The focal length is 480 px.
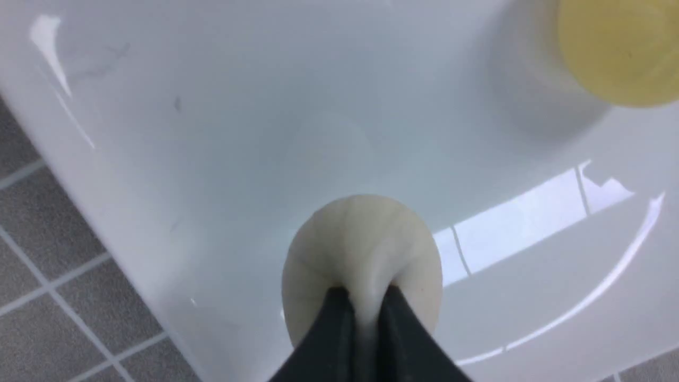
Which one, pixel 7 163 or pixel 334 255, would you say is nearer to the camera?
pixel 334 255

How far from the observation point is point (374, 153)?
18.3 centimetres

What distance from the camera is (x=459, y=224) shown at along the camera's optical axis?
0.650 ft

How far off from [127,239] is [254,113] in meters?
0.063

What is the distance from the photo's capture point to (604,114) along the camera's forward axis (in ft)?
0.630

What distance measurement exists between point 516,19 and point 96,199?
0.528 feet

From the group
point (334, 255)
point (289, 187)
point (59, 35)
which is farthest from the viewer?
point (289, 187)

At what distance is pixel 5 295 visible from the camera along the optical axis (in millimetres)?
182

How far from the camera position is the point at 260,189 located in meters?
0.180

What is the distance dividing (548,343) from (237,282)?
0.484 feet

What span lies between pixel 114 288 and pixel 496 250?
0.511 feet

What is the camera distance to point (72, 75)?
0.502ft

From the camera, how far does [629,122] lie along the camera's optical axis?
19.5cm

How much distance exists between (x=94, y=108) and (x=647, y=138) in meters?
0.211

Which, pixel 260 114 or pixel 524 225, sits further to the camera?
pixel 524 225

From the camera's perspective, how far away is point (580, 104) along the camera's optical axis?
0.189m

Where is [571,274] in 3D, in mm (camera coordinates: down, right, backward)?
(35, 102, -216)

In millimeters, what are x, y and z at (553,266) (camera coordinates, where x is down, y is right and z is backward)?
(30, 93, -213)

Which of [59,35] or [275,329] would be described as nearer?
[59,35]

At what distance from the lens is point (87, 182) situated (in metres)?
0.162

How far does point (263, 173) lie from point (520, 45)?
0.106 meters

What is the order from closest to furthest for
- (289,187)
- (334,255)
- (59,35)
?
(334,255)
(59,35)
(289,187)

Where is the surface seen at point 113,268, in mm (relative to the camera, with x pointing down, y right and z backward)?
(27, -88, -185)
